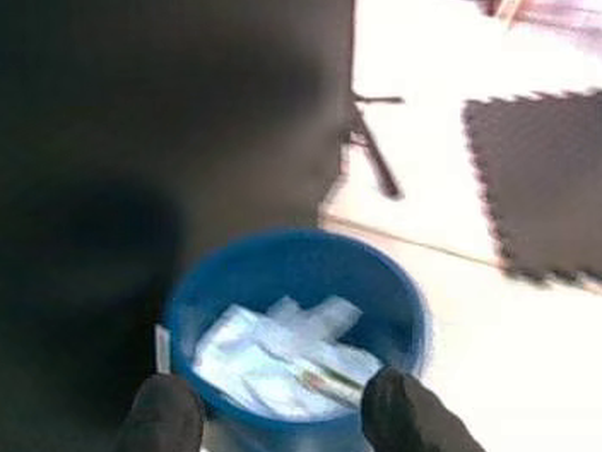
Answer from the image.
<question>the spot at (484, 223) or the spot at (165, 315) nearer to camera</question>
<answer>the spot at (165, 315)</answer>
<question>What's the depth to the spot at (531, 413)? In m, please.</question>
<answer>0.964 m</answer>
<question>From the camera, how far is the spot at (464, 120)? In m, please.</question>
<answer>1.533 m</answer>
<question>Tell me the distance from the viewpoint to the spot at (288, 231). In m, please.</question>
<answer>0.824 m</answer>
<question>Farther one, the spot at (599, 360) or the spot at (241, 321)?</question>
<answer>the spot at (599, 360)</answer>
